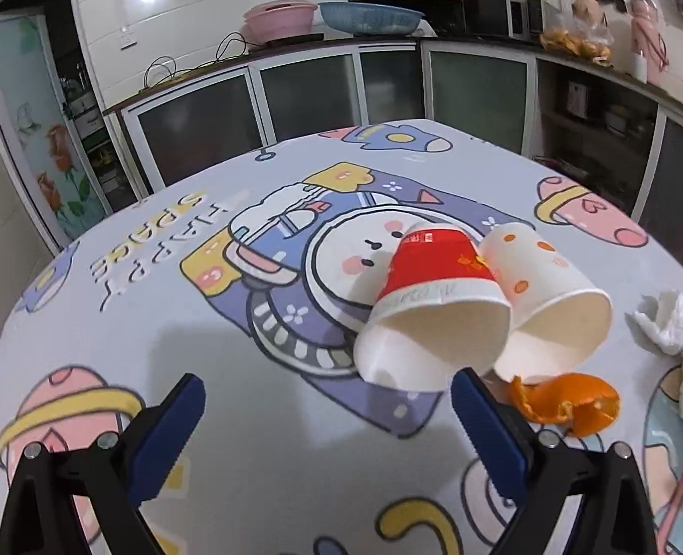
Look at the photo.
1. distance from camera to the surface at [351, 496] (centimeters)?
11.8
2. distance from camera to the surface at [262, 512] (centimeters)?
11.3
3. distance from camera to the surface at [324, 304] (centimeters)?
21.1
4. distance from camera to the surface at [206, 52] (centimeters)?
117.6
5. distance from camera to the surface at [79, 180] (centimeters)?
147.2
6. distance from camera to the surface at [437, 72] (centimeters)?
123.1
